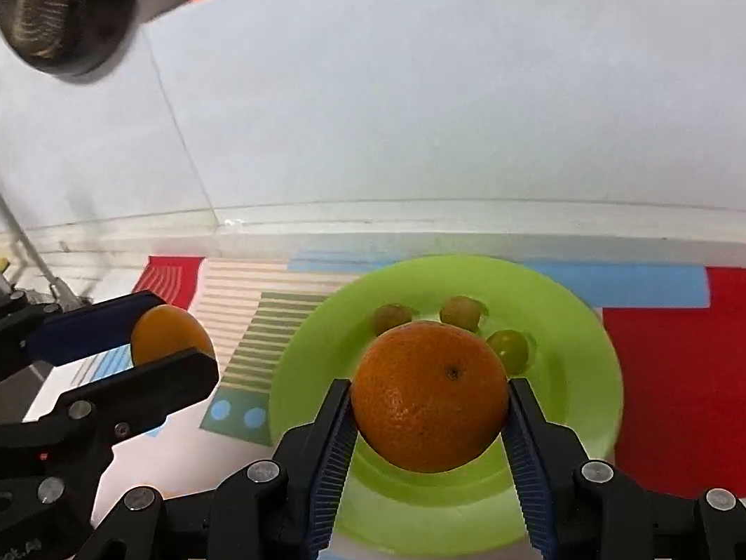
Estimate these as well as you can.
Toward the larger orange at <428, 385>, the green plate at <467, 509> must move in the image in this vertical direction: up.
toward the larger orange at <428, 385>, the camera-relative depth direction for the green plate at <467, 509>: closer
